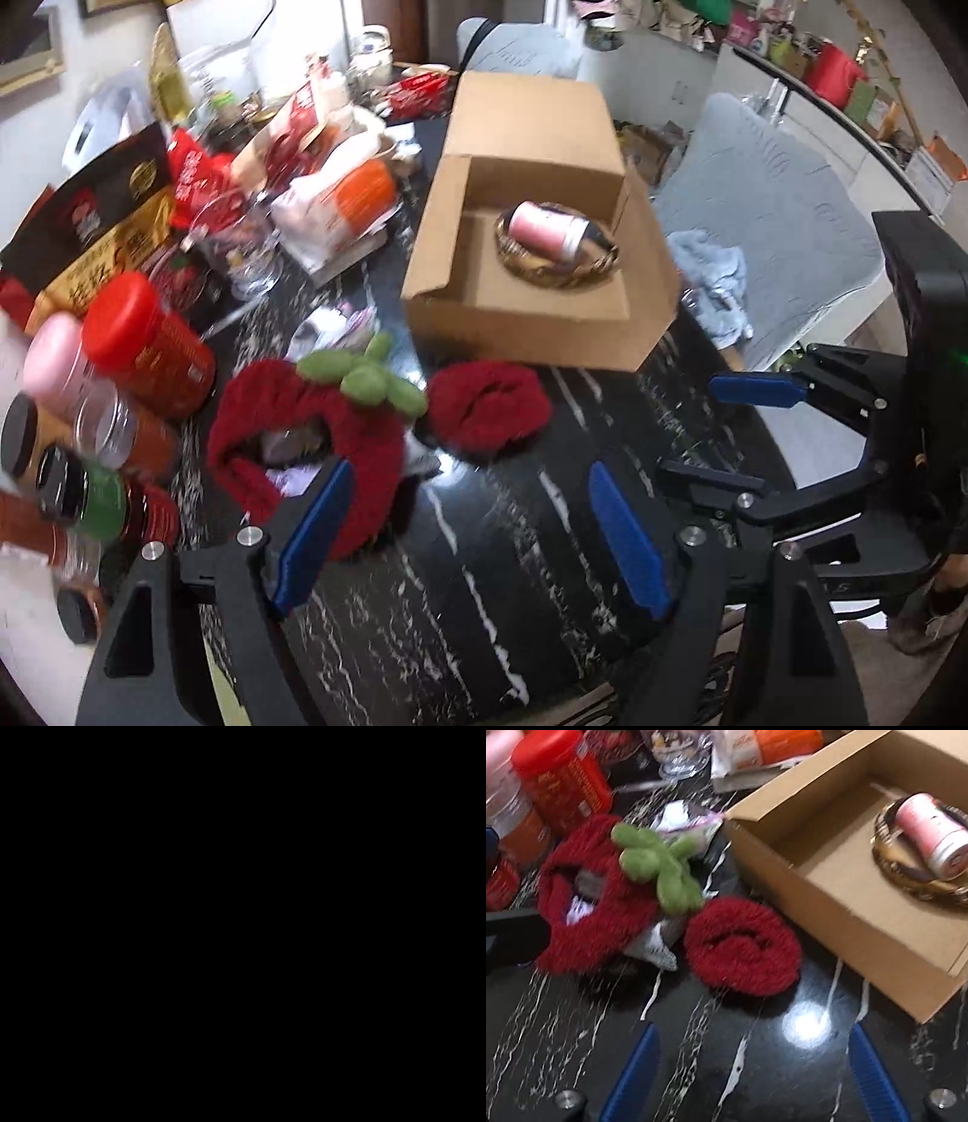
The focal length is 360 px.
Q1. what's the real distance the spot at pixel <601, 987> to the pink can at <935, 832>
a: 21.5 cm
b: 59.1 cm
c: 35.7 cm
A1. c

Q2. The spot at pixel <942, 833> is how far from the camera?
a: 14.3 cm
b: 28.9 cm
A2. b

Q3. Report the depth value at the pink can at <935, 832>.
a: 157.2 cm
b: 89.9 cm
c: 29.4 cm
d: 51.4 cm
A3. c

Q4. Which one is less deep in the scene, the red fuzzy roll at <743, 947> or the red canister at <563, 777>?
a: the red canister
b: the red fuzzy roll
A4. b

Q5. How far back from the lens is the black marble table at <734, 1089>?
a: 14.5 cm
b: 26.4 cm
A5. b

